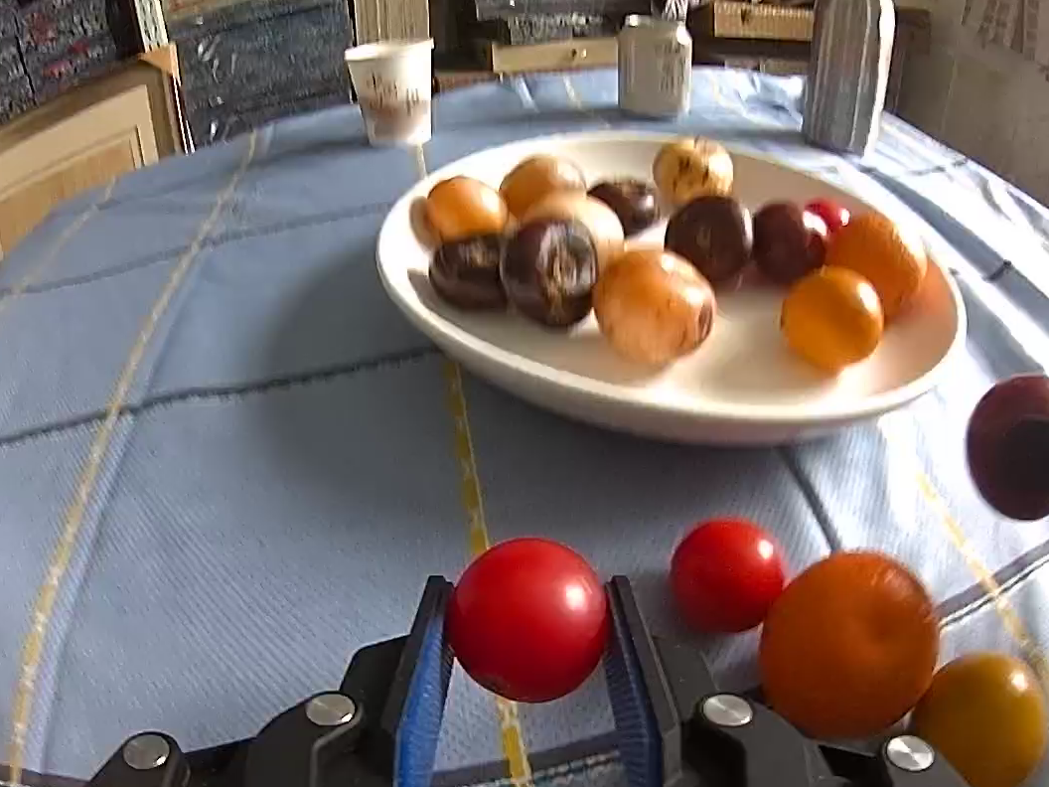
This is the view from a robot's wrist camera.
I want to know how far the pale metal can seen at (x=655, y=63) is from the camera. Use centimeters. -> about 43.5 centimeters
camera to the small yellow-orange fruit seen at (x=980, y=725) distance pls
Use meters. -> about 0.099 meters
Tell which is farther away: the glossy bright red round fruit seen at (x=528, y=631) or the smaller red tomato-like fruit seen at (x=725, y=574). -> the smaller red tomato-like fruit
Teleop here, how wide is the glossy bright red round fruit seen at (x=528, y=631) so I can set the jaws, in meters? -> about 0.030 meters
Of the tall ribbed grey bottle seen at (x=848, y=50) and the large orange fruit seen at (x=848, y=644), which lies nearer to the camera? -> the large orange fruit
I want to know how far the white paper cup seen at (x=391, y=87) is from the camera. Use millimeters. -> about 408 millimeters
